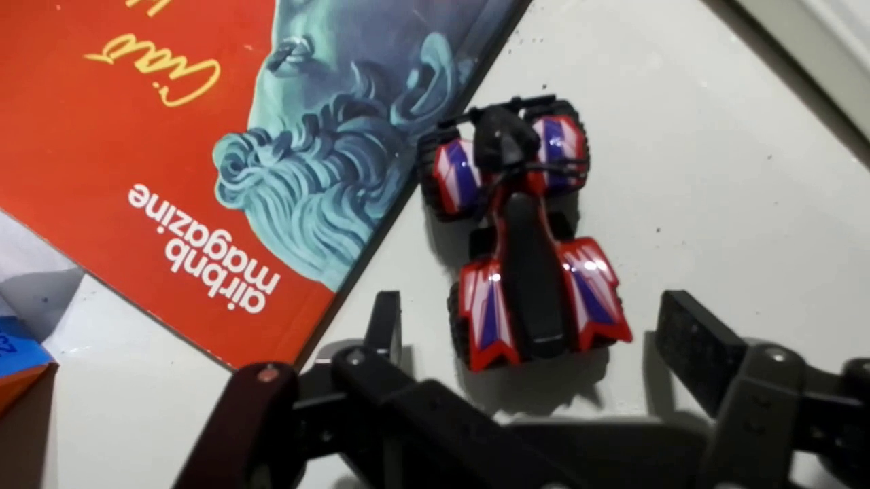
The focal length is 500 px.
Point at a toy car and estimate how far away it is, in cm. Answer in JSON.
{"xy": [533, 303], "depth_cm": 13.9}
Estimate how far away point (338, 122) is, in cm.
17.7
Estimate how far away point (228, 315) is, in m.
0.18
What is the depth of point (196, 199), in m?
0.18
